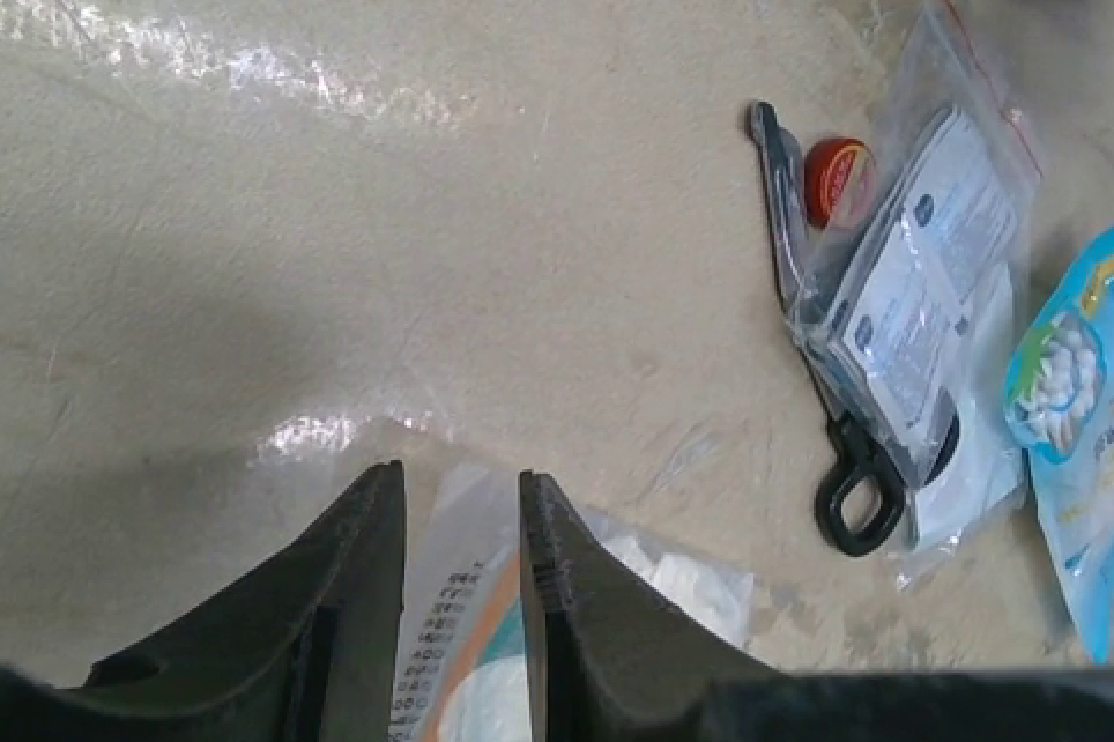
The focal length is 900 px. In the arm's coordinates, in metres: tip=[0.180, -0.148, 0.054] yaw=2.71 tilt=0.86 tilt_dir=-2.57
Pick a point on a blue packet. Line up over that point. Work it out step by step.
Blue packet: at (1073, 403)
Spot straight below the gripper: (352, 428)
Gap right in the image ≈ 0.270 m
Gap up in the image ≈ -0.023 m (as if seen from straight overhead; perspective puts the point's pixel above the landing spot)
Image right, in the arm's axes = (cos(yaw), sin(yaw)) = (cos(2.71), sin(2.71)) = (-0.908, 0.418)
Image up, in the arm's axes = (-sin(yaw), cos(yaw)) = (-0.418, -0.908)
Move = gap right · image right + gap up · image up = 0.270 · (-0.908, 0.418) + (-0.023) · (-0.418, -0.908) = (-0.236, 0.134) m
Goal = tip + move = (0.180, -0.148) + (-0.236, 0.134) = (-0.056, -0.014) m
Distance to move = √((-0.236)² + 0.134²) = 0.271 m
Lined up before the move (within 0.02 m)? 0.271 ≥ 0.02, so no
